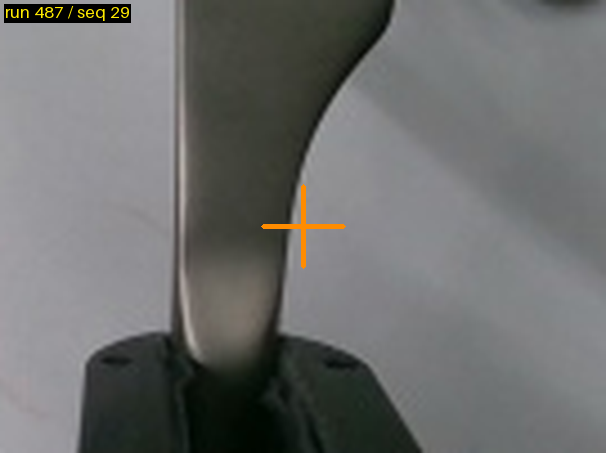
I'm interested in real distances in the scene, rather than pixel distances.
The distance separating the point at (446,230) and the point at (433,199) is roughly 6 millimetres.
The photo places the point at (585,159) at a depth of 172 millimetres.
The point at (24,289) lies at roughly 166 millimetres from the camera.
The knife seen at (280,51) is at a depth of 93 millimetres.
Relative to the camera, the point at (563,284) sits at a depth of 165 millimetres.
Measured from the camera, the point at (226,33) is 92 millimetres away.
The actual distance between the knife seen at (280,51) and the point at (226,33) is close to 5 millimetres.
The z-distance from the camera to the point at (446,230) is 168 millimetres.
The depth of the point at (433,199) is 170 millimetres.
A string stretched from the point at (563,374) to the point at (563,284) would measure 14 millimetres.
